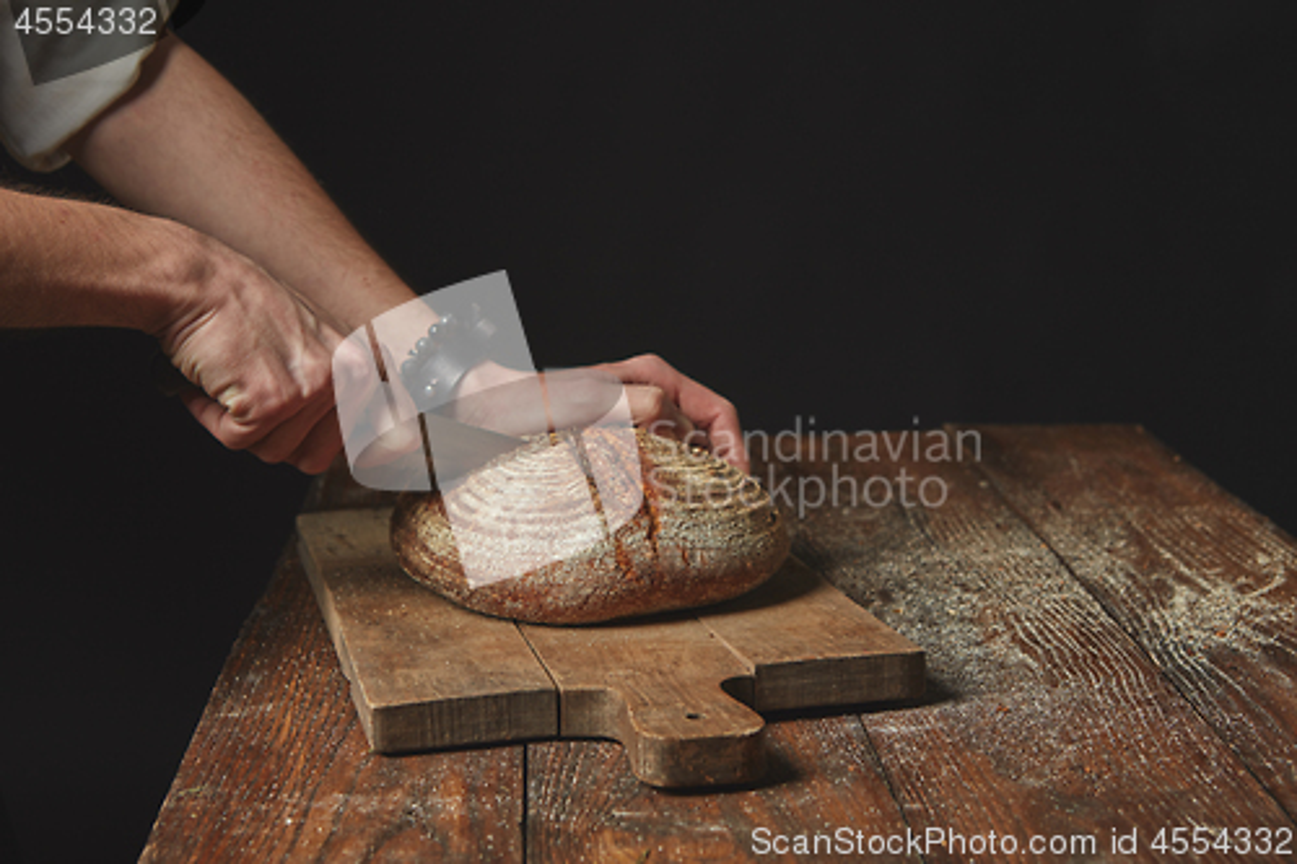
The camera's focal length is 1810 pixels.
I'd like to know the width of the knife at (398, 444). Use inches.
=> Approximately 1.6 inches
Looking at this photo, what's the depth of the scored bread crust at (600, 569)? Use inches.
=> Approximately 40.5 inches
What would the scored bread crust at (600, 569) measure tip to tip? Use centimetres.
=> Approximately 22.8 centimetres
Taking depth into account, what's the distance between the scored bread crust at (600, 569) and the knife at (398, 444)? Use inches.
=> Approximately 5.6 inches
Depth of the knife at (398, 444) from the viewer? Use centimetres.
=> Approximately 106.3 centimetres
